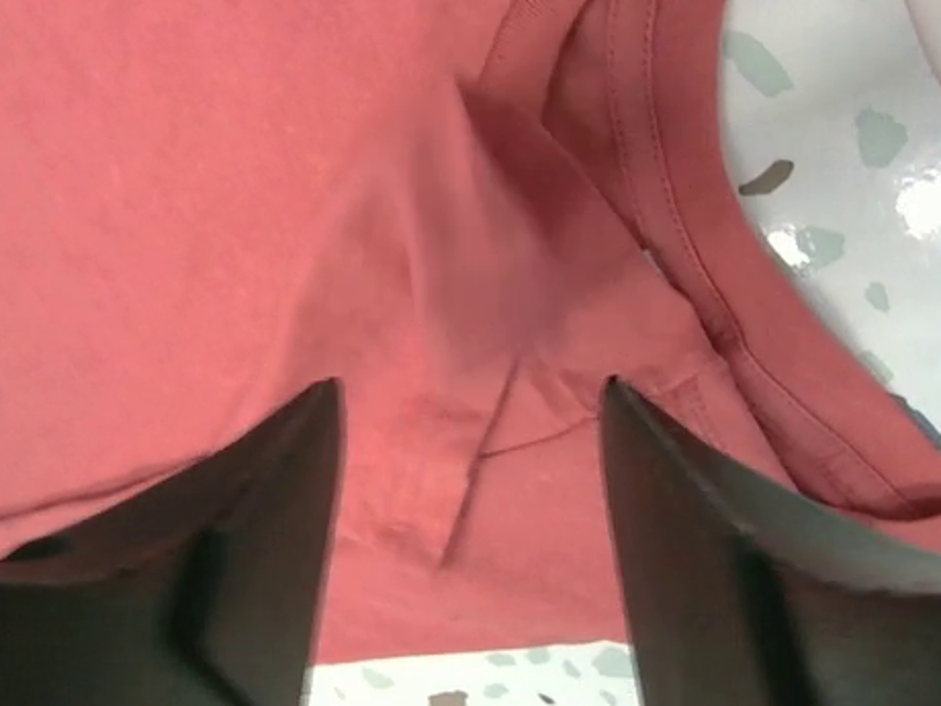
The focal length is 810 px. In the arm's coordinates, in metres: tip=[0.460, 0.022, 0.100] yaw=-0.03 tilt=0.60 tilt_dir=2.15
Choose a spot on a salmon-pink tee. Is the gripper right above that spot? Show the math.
Salmon-pink tee: at (217, 103)
Where the gripper would land: (573, 268)
Error right in the picture ~ -0.113 m
Error up in the picture ~ 0.036 m
Picture right, in the arm's axes = (cos(yaw), sin(yaw)) = (cos(-0.03), sin(-0.03)) = (1.000, -0.030)
Picture up, in the arm's axes = (-sin(yaw), cos(yaw)) = (0.030, 1.000)
Move = error right * picture right + error up * picture up = -0.113 * (1.000, -0.030) + 0.036 * (0.030, 1.000) = (-0.112, 0.039) m
Target = tip + move = (0.460, 0.022) + (-0.112, 0.039) = (0.348, 0.061) m
Distance to move = sqrt((-0.112)**2 + 0.039**2) = 0.119 m
Lined up (within 0.02 m)? 0.119 >= 0.02, so no
